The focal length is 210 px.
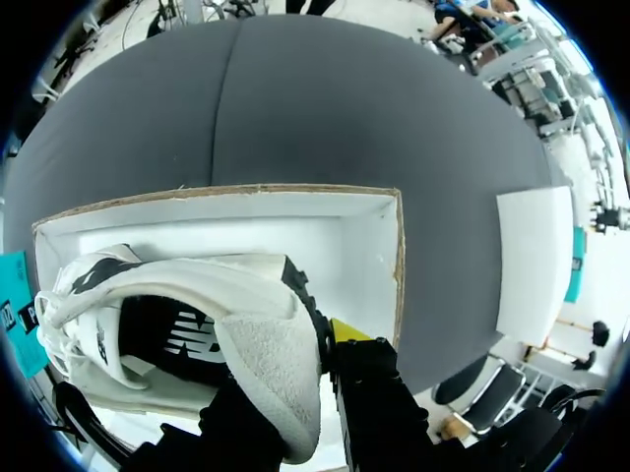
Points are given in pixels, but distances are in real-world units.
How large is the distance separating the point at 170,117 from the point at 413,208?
12.82 inches

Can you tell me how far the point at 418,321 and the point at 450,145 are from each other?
10.82 inches

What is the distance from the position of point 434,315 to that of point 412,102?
1.052ft

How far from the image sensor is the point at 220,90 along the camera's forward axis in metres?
0.183

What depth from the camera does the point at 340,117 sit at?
215 millimetres

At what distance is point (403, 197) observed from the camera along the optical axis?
0.236m

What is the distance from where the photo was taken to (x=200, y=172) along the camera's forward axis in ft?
0.610

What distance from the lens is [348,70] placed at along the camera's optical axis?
0.215 metres

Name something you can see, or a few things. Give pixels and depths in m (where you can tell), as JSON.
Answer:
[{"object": "shoe", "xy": [198, 296]}, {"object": "white box", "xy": [335, 236], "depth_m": 0.213}, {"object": "dark insole", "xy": [161, 334]}, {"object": "tongue", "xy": [99, 344]}]

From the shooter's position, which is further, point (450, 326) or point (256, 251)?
point (450, 326)

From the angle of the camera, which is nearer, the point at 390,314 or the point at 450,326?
the point at 390,314

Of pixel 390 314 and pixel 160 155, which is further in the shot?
pixel 160 155

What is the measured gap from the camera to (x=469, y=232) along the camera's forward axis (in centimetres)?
26.7

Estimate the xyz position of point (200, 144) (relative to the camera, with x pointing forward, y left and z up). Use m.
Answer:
(0.183, 0.127, 0.107)

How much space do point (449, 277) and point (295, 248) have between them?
0.747ft

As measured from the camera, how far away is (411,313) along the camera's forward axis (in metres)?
0.246

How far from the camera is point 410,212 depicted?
23.9 centimetres

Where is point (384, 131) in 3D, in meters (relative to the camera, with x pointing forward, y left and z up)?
(0.228, -0.086, 0.141)
